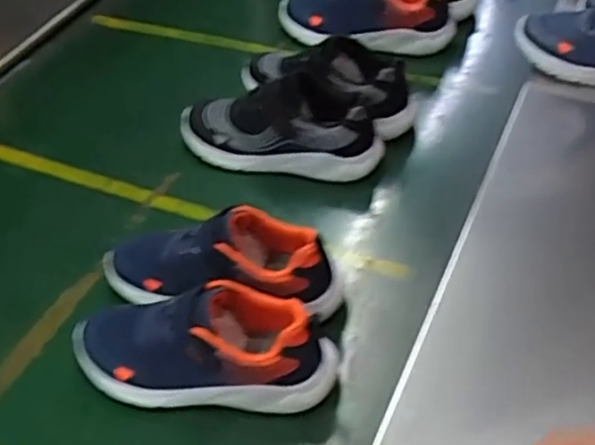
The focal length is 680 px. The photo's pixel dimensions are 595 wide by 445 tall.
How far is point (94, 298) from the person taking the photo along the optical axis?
74.4 cm

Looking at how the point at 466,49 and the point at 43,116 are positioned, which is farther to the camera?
the point at 43,116

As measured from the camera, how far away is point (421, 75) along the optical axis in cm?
104.1

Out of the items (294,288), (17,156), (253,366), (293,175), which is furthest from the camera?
(17,156)

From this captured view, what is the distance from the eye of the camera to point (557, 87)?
0.918 metres

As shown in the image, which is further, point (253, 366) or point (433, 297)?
point (433, 297)

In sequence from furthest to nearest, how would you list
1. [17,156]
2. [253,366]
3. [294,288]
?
1. [17,156]
2. [294,288]
3. [253,366]

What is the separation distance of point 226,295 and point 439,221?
310 mm

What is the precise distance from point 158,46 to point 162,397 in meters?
0.676

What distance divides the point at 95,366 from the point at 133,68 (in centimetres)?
65.2

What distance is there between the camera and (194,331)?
0.600 metres

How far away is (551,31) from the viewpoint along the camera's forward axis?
0.914 meters

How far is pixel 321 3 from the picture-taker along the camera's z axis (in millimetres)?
1091

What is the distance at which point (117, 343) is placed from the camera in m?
0.662

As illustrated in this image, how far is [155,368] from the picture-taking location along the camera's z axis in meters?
0.654

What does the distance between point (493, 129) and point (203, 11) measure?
2.710 ft

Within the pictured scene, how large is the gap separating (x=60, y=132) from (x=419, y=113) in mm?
662

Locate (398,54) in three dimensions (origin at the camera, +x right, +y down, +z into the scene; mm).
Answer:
(154, -254, 1043)

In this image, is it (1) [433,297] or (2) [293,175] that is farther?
(2) [293,175]

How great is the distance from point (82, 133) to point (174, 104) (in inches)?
7.23

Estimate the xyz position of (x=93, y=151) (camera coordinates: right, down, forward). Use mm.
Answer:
(-377, -131, 1258)

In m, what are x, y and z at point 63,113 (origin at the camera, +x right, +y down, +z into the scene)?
(-0.417, -0.194, 1.216)

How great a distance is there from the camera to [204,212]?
34.15 inches
